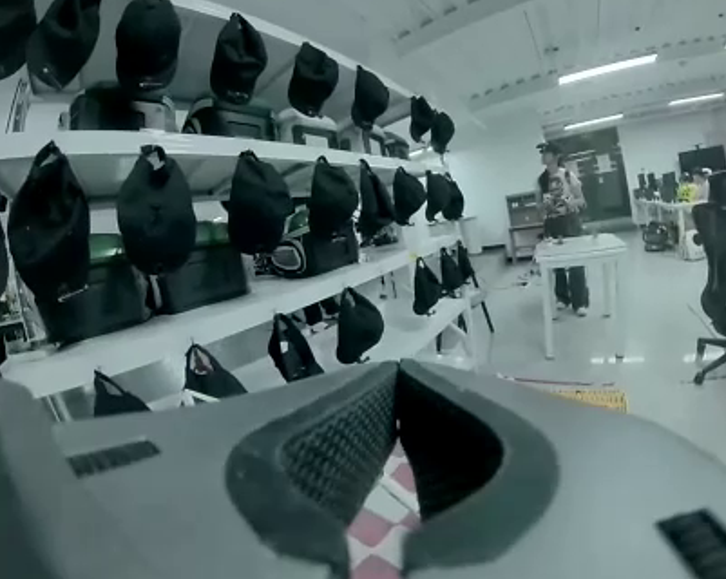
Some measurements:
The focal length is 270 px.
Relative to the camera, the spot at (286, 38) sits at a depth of 0.6 metres.
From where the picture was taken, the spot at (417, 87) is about 2.5 metres away.
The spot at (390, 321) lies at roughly 1.6 metres from the camera.
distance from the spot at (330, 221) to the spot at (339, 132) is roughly 0.6 metres
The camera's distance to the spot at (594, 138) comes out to 3.1 metres.
